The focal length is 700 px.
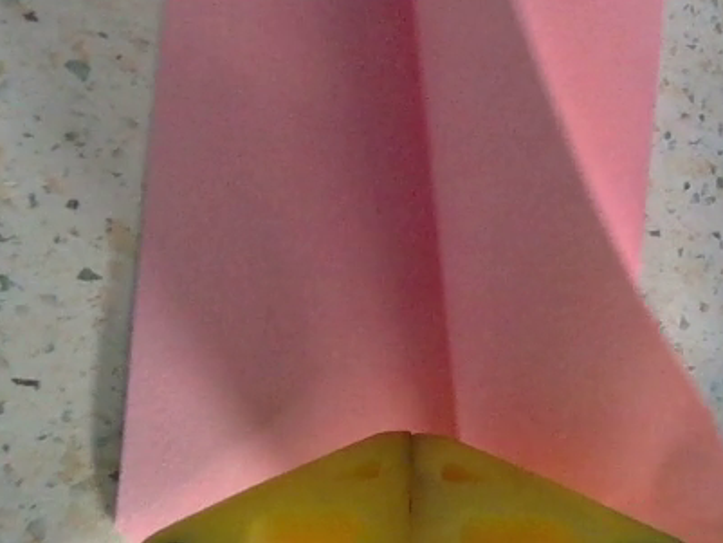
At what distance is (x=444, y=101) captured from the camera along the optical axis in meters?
0.103

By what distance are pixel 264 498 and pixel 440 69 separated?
64 mm

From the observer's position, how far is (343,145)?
108 mm

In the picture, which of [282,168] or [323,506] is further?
[282,168]

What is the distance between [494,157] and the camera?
10.2 cm

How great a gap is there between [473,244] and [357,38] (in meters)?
0.036

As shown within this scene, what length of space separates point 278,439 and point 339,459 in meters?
0.027

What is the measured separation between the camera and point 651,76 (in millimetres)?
138

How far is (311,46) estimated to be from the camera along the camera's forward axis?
10.4 centimetres

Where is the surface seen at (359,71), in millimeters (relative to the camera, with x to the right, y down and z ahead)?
(0, -31, 108)

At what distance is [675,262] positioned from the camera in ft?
0.483

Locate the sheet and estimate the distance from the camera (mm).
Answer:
(292, 147), 104 mm

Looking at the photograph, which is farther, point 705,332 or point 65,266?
point 705,332

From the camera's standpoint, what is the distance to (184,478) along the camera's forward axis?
0.103 metres

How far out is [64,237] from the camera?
0.092m

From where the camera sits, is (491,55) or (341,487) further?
(491,55)

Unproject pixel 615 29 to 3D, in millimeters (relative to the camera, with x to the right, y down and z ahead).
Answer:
(50, -48, 132)

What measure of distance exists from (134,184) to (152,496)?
0.043 meters
